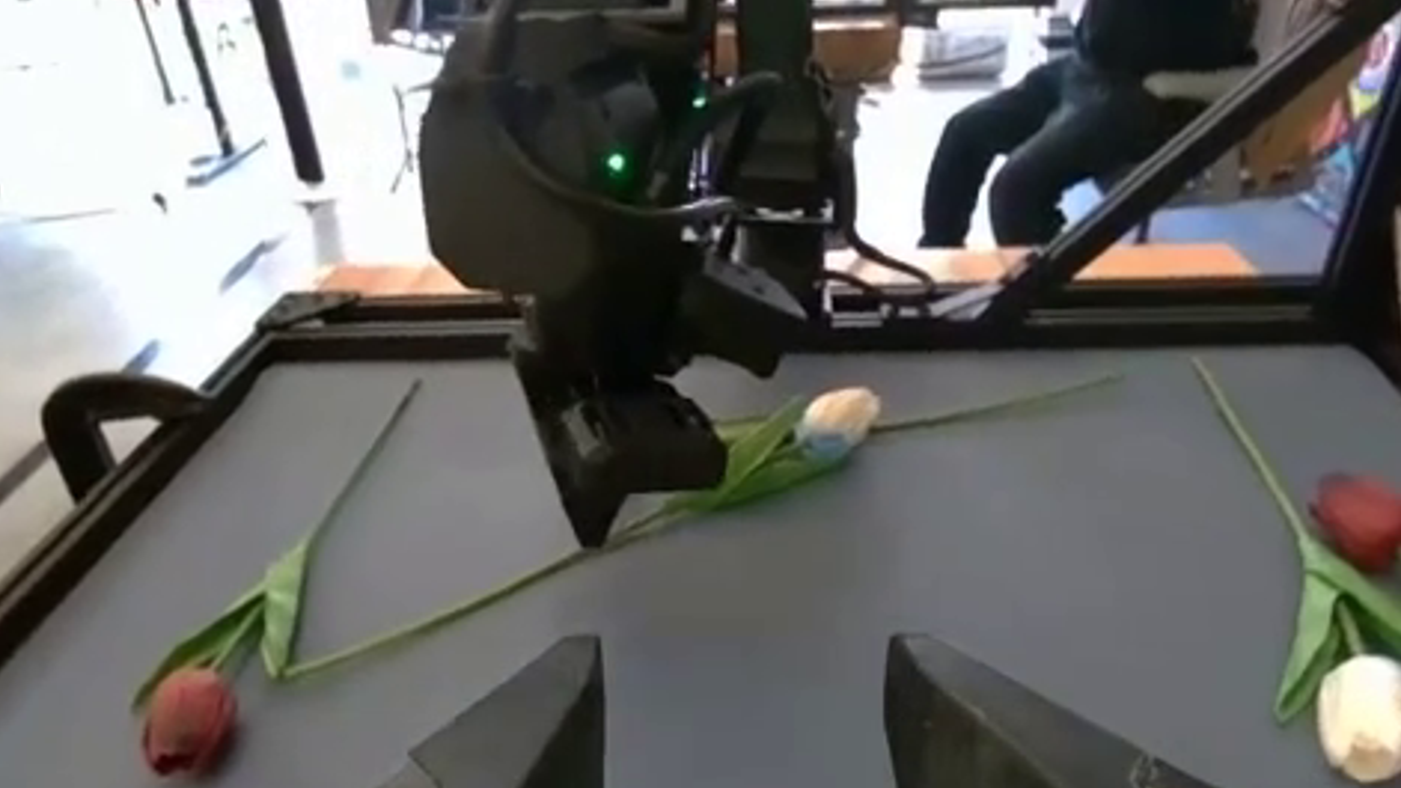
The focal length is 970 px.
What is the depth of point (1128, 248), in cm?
75.6
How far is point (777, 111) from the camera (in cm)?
55.0
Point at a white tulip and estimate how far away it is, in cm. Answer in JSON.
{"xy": [834, 417], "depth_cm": 52.8}
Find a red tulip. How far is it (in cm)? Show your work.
Location: (182, 712)
Opposite edges: (188, 667), (188, 777)
Span in the image = 777 - 667 = 110 px
Real span: about 4.4 cm
Distance = focal length * real span / span in the image = 970 * 4.4 / 110 = 38.8 cm
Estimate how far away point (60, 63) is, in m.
4.438
